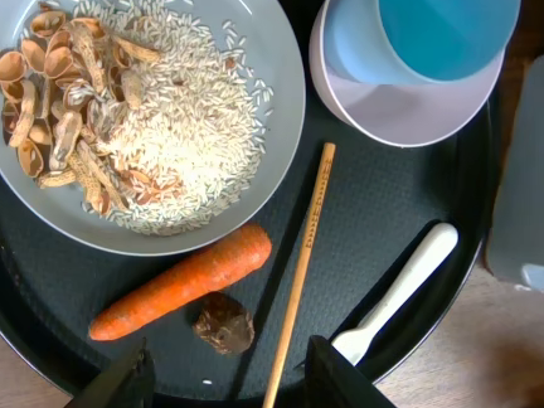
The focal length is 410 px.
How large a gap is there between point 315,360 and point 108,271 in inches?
8.22

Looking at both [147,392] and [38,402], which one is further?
[38,402]

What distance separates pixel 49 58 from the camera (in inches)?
8.56

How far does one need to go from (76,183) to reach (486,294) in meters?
0.339

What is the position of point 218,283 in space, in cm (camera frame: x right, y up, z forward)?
(-3.4, -5.0, 25.3)

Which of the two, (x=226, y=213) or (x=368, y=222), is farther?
(x=368, y=222)

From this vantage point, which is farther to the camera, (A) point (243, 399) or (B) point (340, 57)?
(A) point (243, 399)

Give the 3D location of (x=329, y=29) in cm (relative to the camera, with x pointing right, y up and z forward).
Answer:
(3.2, 9.9, 23.8)

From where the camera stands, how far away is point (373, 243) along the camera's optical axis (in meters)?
0.315

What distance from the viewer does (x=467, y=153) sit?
0.321 meters

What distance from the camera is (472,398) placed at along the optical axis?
38.1cm

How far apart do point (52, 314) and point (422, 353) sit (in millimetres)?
293

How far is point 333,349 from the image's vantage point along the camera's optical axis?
3.33 inches

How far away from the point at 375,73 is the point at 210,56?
0.097 metres

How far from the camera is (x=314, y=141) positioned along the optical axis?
0.288 meters

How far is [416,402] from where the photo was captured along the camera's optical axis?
362 mm

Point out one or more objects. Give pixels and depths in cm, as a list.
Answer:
- round black tray [30, 290]: 24.4 cm
- brown food chunk [223, 325]: 26.7 cm
- wooden chopstick [301, 281]: 28.6 cm
- pinkish bowl [396, 112]: 26.9 cm
- orange carrot [188, 281]: 25.1 cm
- light blue cup [433, 32]: 21.4 cm

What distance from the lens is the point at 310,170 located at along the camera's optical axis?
11.43 inches
